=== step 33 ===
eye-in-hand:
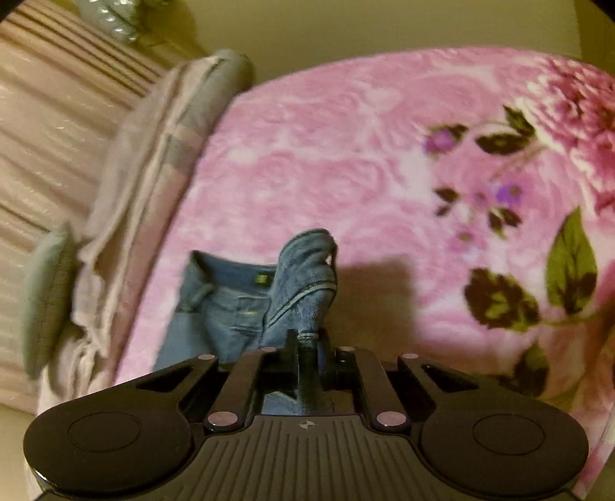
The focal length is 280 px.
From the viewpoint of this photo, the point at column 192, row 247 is 48.2 centimetres away.
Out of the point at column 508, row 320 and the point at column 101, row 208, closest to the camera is the point at column 508, row 320.
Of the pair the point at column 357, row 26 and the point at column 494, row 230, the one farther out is the point at column 357, row 26.
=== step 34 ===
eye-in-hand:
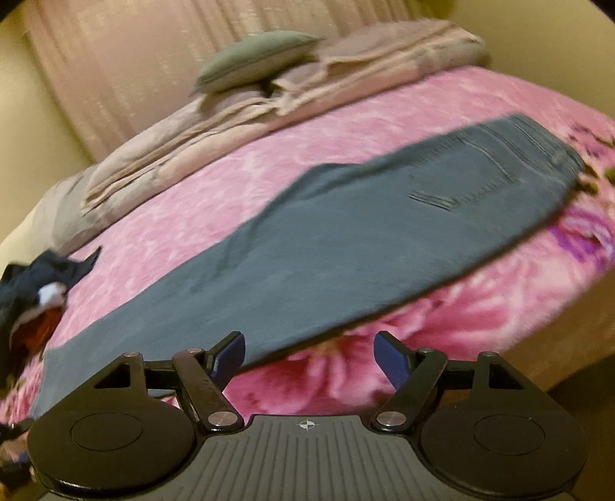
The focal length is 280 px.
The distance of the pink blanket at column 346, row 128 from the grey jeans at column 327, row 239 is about 40.3 centimetres.
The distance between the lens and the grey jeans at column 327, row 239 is 31.4 centimetres.
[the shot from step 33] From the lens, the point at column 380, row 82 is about 31.7 centimetres away.
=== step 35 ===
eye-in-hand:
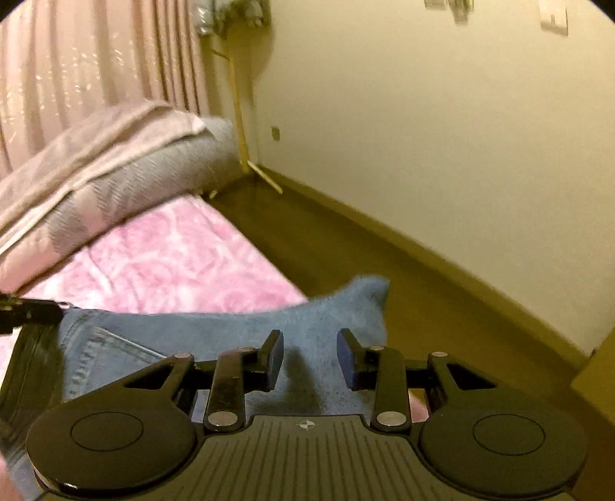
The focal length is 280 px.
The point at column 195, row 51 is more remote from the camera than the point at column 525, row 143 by 60.3 centimetres.
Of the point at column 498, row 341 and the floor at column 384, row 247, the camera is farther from the floor at column 384, row 247.
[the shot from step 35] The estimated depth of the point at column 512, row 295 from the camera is 85.2 centimetres.
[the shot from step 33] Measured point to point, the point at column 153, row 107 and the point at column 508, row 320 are 76.9 centimetres apart.
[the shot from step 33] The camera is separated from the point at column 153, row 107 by 54.9 centimetres.
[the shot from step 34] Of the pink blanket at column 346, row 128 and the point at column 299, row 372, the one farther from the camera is the pink blanket at column 346, row 128.
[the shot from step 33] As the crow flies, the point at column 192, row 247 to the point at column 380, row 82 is 40.2 centimetres.
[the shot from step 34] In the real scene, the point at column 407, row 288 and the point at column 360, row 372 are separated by 8.2 centimetres, point to point.
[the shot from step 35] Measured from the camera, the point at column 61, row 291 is 27.7 centimetres away.
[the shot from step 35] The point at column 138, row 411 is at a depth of 5.3 centimetres.
